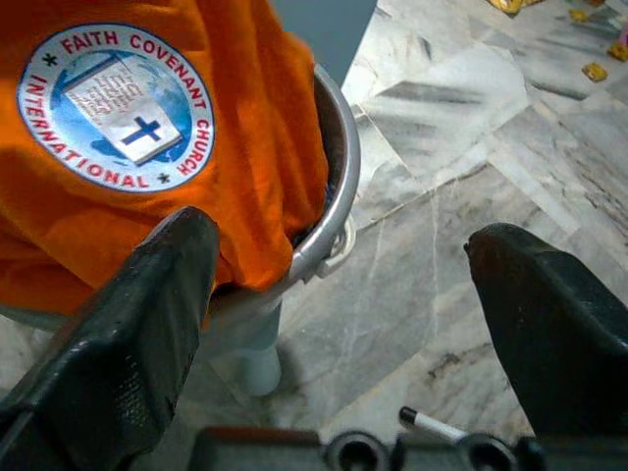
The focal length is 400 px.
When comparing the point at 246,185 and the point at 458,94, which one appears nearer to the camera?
the point at 246,185

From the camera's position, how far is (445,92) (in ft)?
3.95

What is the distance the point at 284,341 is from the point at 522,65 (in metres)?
1.21

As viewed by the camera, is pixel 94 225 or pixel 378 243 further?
pixel 378 243

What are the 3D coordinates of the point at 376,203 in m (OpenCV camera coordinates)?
(0.157, -0.071, 0.982)

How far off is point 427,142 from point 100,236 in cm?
104.4

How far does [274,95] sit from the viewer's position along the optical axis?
26.7cm

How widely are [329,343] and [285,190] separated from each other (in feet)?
1.93

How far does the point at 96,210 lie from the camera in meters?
0.17

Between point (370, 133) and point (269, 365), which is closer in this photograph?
point (269, 365)

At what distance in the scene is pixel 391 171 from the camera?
1.04m

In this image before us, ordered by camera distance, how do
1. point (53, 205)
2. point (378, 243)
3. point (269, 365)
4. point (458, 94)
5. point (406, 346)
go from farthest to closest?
point (458, 94) → point (378, 243) → point (406, 346) → point (269, 365) → point (53, 205)

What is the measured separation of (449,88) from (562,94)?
39.4cm

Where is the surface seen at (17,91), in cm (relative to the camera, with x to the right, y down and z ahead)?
(-12.4, -5.9, 16.6)

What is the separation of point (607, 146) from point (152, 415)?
4.863 feet

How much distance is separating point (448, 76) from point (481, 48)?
0.692 ft

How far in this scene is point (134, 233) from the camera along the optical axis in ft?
0.59

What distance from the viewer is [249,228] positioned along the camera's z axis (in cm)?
23.0

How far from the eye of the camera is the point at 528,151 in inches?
44.84

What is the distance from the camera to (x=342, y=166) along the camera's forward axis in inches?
12.28

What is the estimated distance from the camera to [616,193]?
110.9cm

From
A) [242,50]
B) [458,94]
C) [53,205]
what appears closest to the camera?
[53,205]

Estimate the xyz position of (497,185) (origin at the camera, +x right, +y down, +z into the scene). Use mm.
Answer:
(497, -125, 1063)
